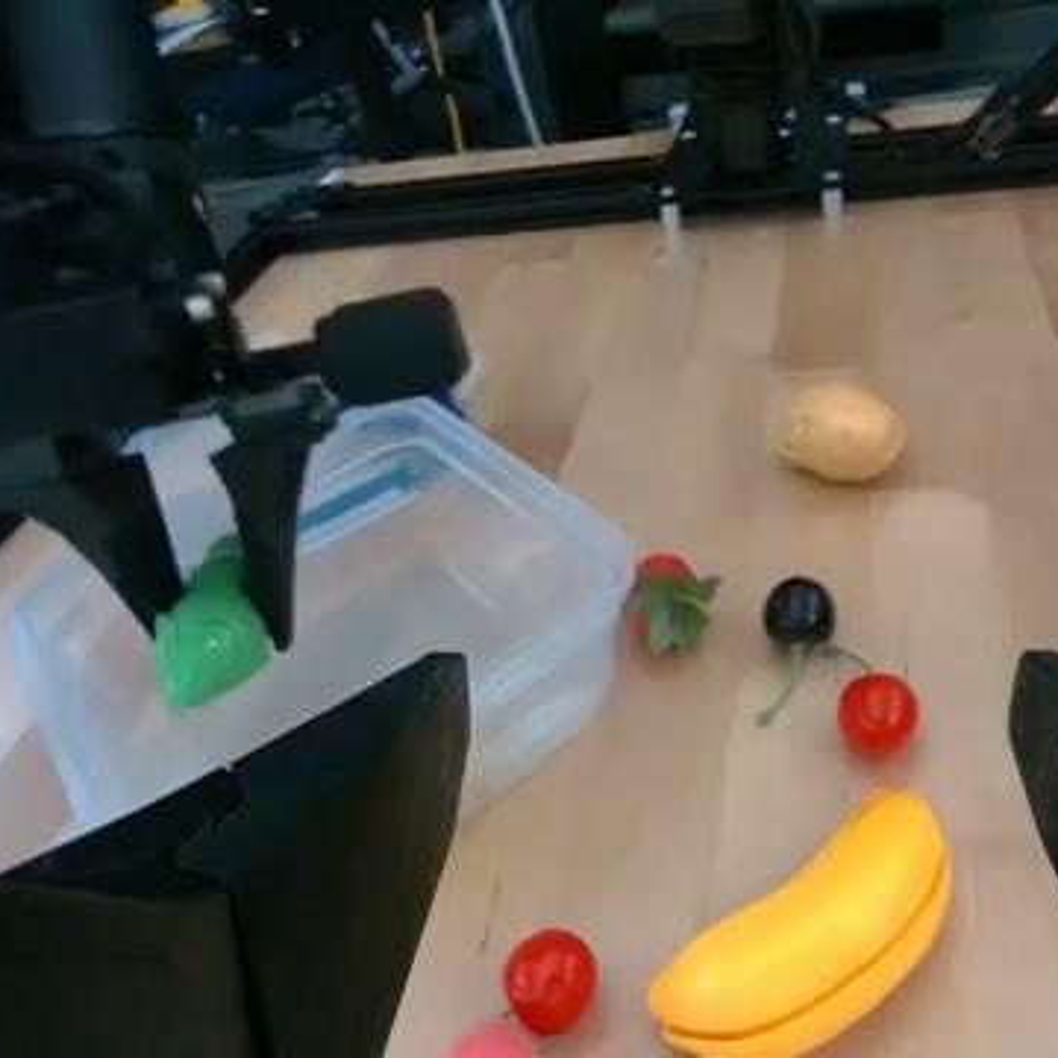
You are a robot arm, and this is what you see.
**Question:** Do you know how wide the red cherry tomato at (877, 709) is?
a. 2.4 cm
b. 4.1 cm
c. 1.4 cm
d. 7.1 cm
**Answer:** a.

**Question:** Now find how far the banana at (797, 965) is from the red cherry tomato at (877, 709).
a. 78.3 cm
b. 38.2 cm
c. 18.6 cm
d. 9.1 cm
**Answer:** d.

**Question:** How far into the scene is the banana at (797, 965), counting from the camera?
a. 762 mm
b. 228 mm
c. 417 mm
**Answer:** b.

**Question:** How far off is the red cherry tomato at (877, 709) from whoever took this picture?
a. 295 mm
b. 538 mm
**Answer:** a.

